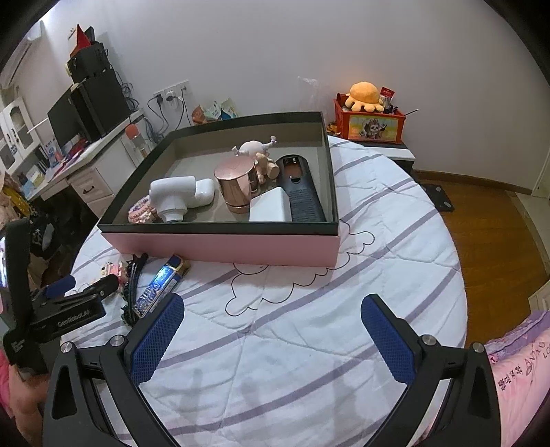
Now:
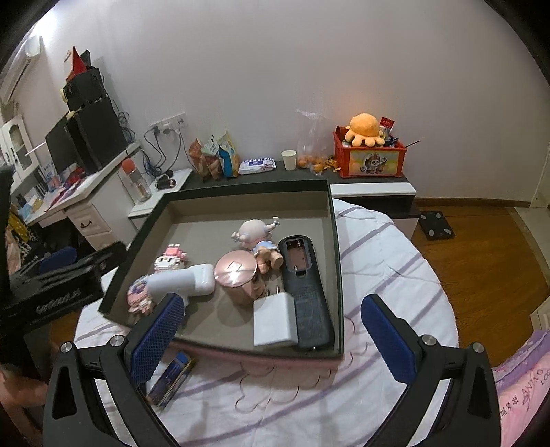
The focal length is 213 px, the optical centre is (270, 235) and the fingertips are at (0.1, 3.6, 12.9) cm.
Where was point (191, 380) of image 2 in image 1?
[181, 286]
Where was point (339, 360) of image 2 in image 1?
[335, 249]
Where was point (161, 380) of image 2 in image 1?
[150, 288]
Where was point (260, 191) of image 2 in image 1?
[258, 123]
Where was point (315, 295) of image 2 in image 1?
[309, 196]
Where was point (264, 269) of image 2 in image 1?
[262, 179]
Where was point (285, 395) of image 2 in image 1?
[280, 293]
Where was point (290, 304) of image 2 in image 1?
[285, 198]
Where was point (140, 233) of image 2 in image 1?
[142, 164]
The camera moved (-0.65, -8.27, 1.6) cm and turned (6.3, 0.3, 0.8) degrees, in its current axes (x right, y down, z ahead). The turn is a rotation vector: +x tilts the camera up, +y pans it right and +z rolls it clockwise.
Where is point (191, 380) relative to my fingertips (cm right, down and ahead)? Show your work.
Same point in image 1: (181, 286)
Lens distortion: too large to triangulate
Depth ≈ 18.2 cm
Right of the camera ≈ -8.8 cm
Down from the camera ≈ 15.9 cm
From the fingertips = (right, down, depth) − fingertips = (-8.8, 15.9, 18.2) − (0.1, 3.6, 12.9) = (-8.9, 12.3, 5.3) cm
Is that point where the fingertips would close? no
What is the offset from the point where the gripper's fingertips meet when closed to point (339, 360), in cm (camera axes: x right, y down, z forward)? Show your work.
Same point in image 1: (335, 249)
Lens distortion: too large to triangulate
Depth ≈ 14.2 cm
Right of the camera ≈ 5.5 cm
Down from the camera ≈ 9.9 cm
From the fingertips = (right, down, depth) − fingertips = (5.5, 9.9, 14.2) − (0.1, 3.6, 12.9) = (5.4, 6.3, 1.3) cm
Is that point where the fingertips would close? no
